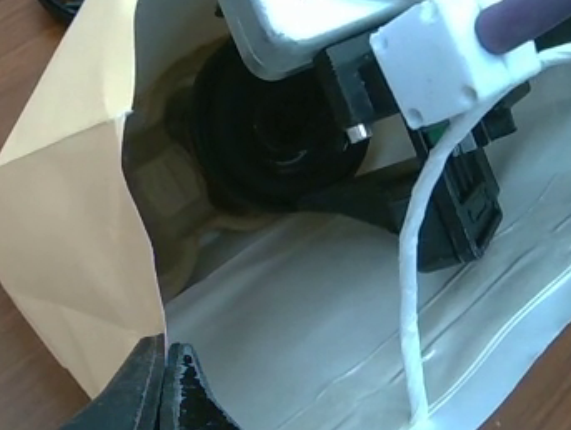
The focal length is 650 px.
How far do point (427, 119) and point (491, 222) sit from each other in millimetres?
90

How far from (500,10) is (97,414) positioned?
0.088m

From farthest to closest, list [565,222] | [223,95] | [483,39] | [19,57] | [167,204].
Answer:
[19,57] > [167,204] > [223,95] > [565,222] > [483,39]

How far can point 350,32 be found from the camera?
120 millimetres

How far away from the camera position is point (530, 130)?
0.221 meters

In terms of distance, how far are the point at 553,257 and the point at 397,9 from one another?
104 mm

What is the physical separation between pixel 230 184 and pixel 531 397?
25.3 centimetres

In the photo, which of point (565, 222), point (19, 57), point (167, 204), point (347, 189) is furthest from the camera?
point (19, 57)

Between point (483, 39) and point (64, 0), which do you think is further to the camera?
point (64, 0)

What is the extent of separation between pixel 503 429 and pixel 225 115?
26.5 centimetres

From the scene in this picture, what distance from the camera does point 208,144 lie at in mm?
295

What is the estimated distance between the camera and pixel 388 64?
119 millimetres

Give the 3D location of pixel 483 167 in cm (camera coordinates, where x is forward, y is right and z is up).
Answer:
(20.7, 5.9, 1.4)

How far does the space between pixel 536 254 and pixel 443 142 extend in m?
0.060

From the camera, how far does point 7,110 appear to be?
443 mm

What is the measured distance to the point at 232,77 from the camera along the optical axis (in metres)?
0.287

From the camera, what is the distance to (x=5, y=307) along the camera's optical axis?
0.374 m

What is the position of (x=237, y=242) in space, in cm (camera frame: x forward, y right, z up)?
(35.2, -2.7, -1.5)

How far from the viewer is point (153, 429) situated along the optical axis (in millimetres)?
92

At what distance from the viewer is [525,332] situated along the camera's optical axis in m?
0.182

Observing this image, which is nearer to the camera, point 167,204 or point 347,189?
point 347,189

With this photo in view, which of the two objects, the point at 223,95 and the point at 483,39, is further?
the point at 223,95

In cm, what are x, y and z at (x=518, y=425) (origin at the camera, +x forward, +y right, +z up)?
(41.2, 14.2, -13.0)
